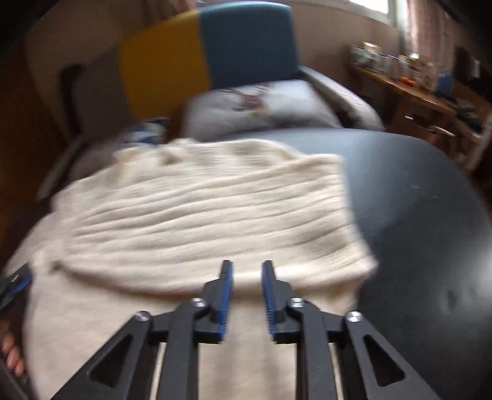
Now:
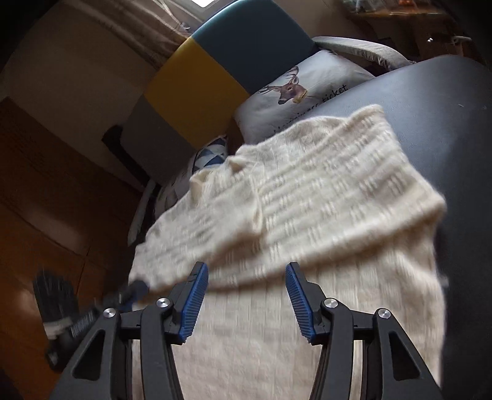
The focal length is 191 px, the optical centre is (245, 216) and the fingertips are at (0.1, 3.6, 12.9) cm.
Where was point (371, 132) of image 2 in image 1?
[323, 181]
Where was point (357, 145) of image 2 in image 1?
[305, 187]
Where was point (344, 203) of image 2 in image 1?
[275, 240]
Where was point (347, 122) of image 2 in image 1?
[303, 161]
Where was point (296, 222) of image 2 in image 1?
[222, 243]
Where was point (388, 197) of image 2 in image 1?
[319, 249]
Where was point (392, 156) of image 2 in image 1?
[335, 212]
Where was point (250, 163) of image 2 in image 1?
[186, 160]
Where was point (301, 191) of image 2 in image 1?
[233, 211]
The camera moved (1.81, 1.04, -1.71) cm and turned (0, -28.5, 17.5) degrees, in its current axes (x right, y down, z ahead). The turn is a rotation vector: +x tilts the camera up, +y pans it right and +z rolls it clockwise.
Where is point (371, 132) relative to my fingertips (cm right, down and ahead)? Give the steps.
In image 1: (323, 181)
Lens distortion: too large to triangulate
Depth ≈ 13.8 cm
Right of the camera ≈ 12.0 cm
Down from the camera ≈ -7.9 cm
From the fingertips = (right, down, depth) - fingertips = (12.0, -7.9, 13.8) - (0.1, 3.6, 12.9) = (11.9, -11.5, 0.9) cm
Would the fingertips close on that exact spot? no
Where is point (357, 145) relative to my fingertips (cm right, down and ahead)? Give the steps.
In image 1: (305, 187)
Lens distortion: too large to triangulate
Depth ≈ 14.9 cm
Right of the camera ≈ 10.7 cm
Down from the camera ≈ -6.8 cm
From the fingertips = (right, down, depth) - fingertips = (10.7, -6.8, 14.9) - (0.1, 3.6, 12.9) = (10.6, -10.4, 2.0) cm
Would the fingertips close on that exact spot? no
